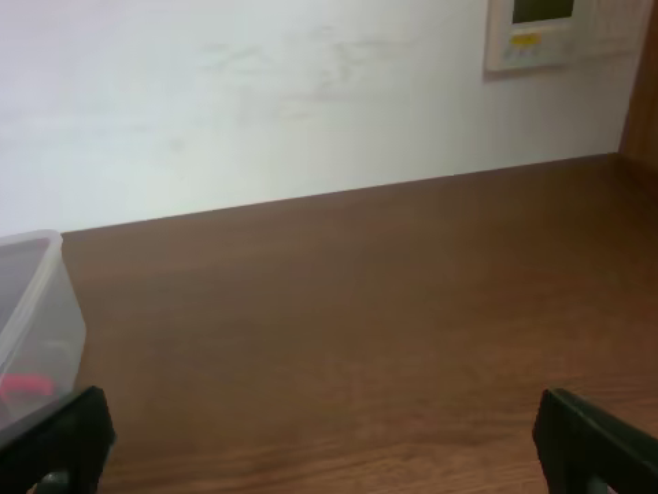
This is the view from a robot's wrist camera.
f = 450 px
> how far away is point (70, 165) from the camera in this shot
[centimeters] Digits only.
55.7
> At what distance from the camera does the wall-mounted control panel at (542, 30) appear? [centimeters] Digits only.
55.5
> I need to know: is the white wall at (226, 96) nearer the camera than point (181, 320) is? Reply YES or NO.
NO.
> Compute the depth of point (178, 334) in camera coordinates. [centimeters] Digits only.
39.1
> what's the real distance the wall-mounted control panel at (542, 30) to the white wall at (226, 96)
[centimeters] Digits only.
40.1
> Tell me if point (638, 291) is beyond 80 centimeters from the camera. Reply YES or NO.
NO.
